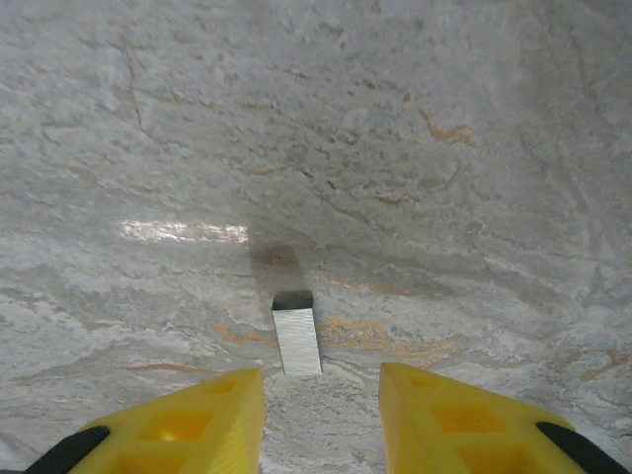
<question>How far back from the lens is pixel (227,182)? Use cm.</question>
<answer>10.3 centimeters.</answer>
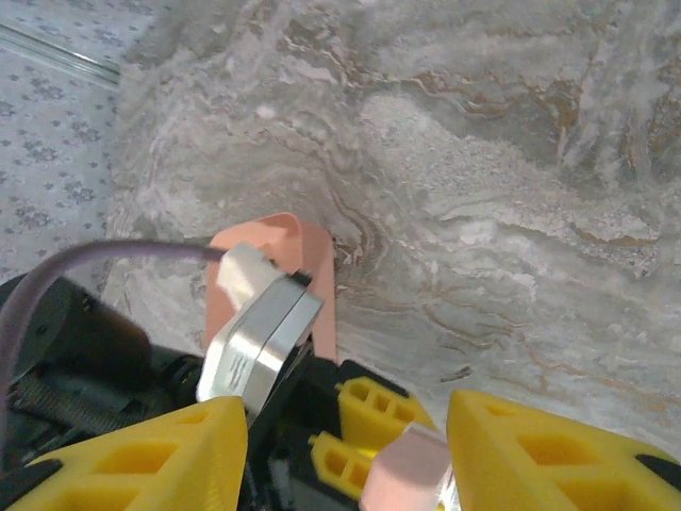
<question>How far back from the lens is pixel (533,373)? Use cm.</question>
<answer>23.4 centimeters.</answer>
